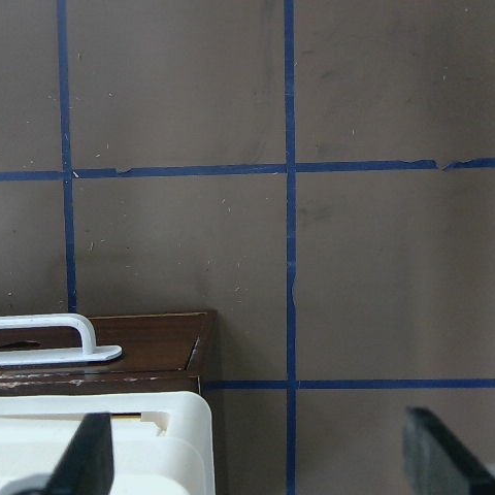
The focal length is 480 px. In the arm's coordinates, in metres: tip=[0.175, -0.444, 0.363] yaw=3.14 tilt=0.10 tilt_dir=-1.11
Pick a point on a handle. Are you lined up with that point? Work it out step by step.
Handle: pixel (91, 353)
Spot straight below the gripper: (248, 296)
Gap right in the image ≈ -0.134 m
Gap up in the image ≈ -0.031 m
Image right, in the arm's axes = (cos(yaw), sin(yaw)) = (cos(3.14), sin(3.14)) = (-1.000, 0.002)
Image up, in the arm's axes = (-sin(yaw), cos(yaw)) = (-0.002, -1.000)
Move = gap right * image right + gap up * image up = -0.134 * (-1.000, 0.002) + (-0.031) * (-0.002, -1.000) = (0.134, 0.031) m
New position = tip + move = (0.175, -0.444) + (0.134, 0.031) = (0.309, -0.413) m
Length of the move = sqrt(0.134^2 + 0.031^2) = 0.138 m
Lined up (within 0.02 m)? 0.138 >= 0.02, so no
